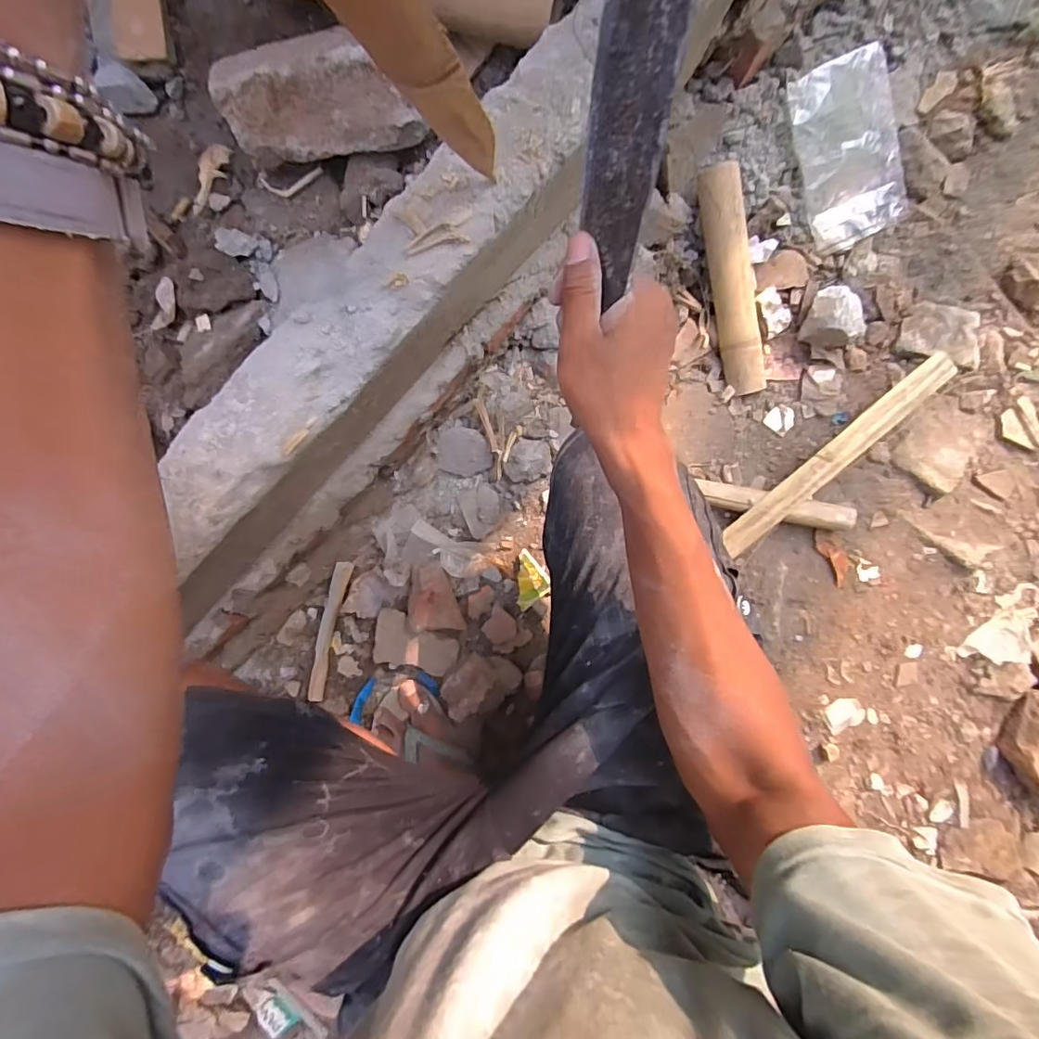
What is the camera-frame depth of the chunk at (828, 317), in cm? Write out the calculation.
Edge pixels: (800, 326), (866, 326)
Actual size across the line of sight ≈ 8.9 cm
Size in the image = 866 - 800 = 66 px
Focal length ≈ 530 px
Distance from the camera = focal length · actual size / size in the image = 530 · 8.9 / 66 = 71.5 cm
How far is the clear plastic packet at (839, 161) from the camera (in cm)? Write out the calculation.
Edge pixels: (828, 60), (862, 239)
Actual size across the line of sight ≈ 24.0 cm
Size in the image = √((862 - 828)² + (239 - 60)²) = 182 px
Distance from the camera = focal length · actual size / size in the image = 530 · 24.0 / 182 = 69.9 cm
